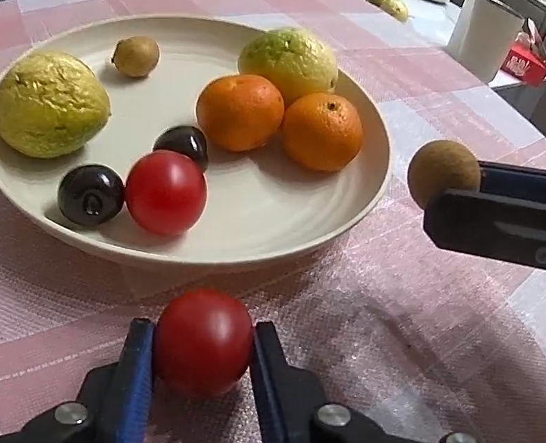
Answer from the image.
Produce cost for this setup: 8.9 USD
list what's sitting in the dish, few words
two orange fruits, two yellow-green fruits, two black olive-like items, red tomato, small brown round item

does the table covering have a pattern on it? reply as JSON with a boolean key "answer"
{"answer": true}

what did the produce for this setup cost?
The produce cost 8.9 USD.

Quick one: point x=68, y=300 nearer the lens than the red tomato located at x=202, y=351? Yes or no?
No.

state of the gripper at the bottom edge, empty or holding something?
holding a round red item

